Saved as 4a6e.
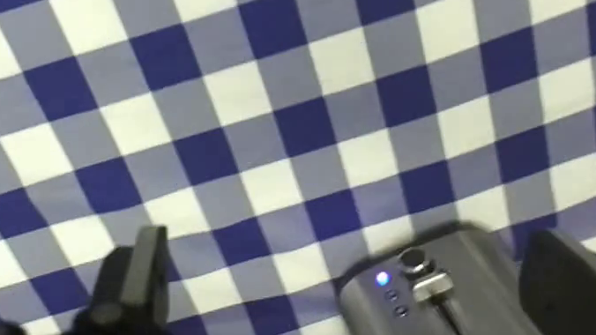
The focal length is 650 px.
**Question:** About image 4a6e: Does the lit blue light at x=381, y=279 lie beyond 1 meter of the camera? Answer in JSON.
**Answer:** {"answer": false}

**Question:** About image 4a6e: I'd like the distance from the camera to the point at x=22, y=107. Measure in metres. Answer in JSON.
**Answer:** {"answer_m": 0.458}

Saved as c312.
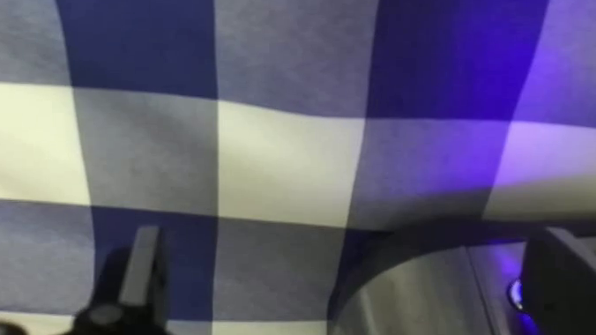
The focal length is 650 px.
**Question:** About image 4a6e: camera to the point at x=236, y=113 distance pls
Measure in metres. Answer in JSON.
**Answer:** {"answer_m": 0.492}

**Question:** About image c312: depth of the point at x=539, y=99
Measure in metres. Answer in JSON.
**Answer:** {"answer_m": 0.178}

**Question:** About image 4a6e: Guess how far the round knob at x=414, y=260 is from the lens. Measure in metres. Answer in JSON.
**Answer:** {"answer_m": 0.527}

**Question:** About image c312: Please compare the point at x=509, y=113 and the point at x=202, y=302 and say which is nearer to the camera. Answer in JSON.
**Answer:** {"answer": "point at x=509, y=113"}

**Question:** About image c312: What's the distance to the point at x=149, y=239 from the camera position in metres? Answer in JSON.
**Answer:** {"answer_m": 0.144}

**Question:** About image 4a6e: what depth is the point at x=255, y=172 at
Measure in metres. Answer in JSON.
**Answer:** {"answer_m": 0.519}

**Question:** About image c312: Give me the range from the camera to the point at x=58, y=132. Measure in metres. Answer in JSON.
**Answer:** {"answer_m": 0.183}

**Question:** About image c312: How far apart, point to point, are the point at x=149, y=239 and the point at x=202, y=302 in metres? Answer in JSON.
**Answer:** {"answer_m": 0.087}

